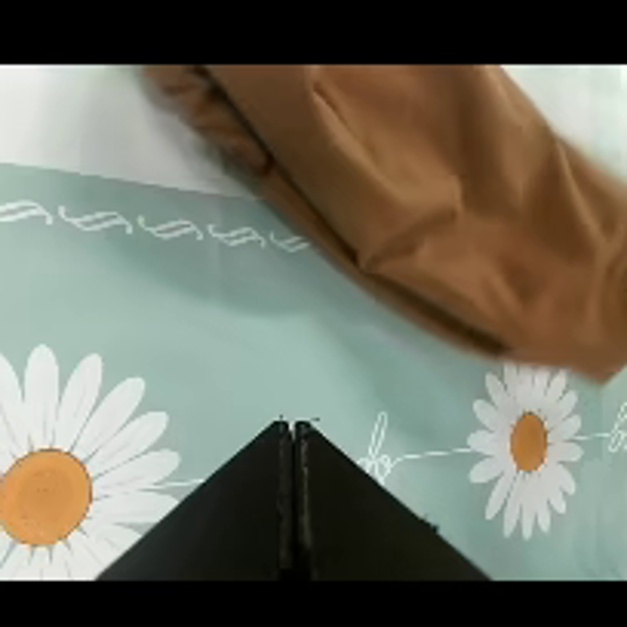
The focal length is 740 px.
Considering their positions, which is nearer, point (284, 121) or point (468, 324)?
point (284, 121)

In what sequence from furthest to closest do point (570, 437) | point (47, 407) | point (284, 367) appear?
point (570, 437), point (284, 367), point (47, 407)

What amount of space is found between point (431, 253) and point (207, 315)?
136mm

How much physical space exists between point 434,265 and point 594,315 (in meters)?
0.122

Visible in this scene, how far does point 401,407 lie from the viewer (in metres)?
0.411

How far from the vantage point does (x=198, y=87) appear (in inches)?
13.44

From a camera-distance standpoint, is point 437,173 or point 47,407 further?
point 437,173

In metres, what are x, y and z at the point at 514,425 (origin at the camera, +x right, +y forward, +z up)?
(0.129, 0.472, -0.072)

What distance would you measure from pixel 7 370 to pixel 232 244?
117 mm

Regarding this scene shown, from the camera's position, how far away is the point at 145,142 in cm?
32.4

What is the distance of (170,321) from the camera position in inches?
12.89

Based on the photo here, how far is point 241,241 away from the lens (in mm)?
352

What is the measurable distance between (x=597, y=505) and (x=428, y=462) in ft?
0.588

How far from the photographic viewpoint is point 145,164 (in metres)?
0.324

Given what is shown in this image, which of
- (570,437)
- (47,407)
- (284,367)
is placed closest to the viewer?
(47,407)

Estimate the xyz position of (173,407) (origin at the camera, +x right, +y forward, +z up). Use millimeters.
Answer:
(-62, 326, -42)

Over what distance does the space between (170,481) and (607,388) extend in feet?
1.155

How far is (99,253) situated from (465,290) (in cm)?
20.5

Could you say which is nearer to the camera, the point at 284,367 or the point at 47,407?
the point at 47,407

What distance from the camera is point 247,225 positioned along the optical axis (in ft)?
1.165

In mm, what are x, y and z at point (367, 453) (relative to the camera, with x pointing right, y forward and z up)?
(29, 394, -75)

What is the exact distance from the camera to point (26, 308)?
0.289 metres

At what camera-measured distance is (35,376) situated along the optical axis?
290mm
